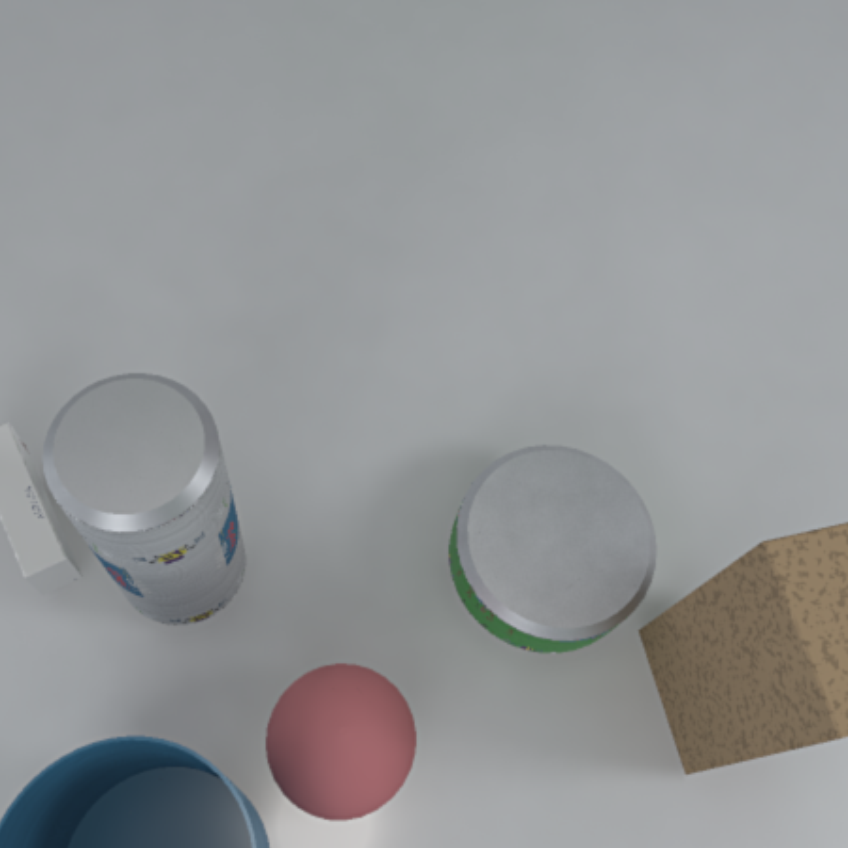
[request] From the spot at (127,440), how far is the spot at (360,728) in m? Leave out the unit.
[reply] 0.132
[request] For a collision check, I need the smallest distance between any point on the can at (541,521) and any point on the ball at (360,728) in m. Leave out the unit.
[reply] 0.049
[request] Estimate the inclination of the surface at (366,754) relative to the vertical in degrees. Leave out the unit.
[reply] 66
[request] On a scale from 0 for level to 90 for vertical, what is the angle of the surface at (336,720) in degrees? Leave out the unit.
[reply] 9
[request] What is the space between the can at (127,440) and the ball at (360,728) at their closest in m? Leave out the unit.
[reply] 0.047
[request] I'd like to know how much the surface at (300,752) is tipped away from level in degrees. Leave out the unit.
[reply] 36
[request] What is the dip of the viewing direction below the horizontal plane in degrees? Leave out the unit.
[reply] 65
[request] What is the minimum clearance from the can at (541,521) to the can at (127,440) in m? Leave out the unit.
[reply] 0.088
